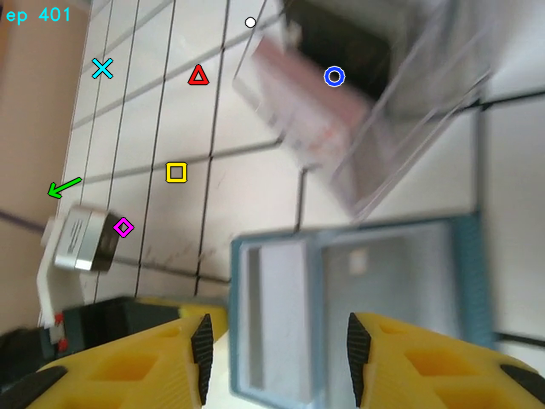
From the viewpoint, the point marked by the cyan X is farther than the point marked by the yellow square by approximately 19.1 cm.
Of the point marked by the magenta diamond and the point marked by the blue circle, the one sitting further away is the point marked by the magenta diamond.
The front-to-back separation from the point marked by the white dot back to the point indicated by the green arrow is 33.3 cm.
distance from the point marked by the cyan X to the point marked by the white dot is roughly 34.3 cm
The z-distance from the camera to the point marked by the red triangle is 31.9 cm.
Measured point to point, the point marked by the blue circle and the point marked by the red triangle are 20.6 cm apart.
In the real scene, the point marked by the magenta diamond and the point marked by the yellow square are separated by 11.1 cm, point to point.
